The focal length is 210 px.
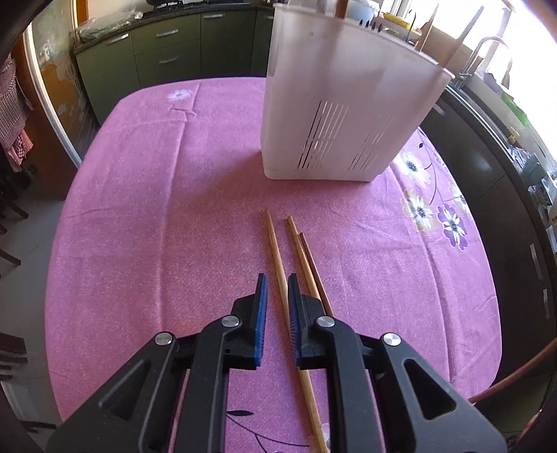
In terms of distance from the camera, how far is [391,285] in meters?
0.176

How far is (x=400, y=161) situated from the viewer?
0.865 ft

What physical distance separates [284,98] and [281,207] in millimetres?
98

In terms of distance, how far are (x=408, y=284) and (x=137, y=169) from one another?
309mm

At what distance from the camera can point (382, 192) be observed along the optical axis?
8.91 inches

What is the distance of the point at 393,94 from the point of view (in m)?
0.117

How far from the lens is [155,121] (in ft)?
0.765

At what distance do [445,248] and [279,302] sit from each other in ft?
0.714

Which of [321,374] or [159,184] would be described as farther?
[159,184]

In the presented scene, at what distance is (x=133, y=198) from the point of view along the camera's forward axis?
0.178 m

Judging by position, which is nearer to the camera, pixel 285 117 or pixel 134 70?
pixel 285 117

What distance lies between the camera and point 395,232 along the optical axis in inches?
8.00

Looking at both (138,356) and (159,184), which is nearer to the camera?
(138,356)

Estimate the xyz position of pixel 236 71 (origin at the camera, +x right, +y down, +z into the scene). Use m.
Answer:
(-0.318, -1.247, 1.348)

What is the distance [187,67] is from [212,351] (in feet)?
5.617

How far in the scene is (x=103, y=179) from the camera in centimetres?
18.1

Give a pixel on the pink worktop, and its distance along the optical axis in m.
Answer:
[156, 216], 0.173 m

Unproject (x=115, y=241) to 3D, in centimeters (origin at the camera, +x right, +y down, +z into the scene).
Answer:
(-14.7, 1.2, 15.6)
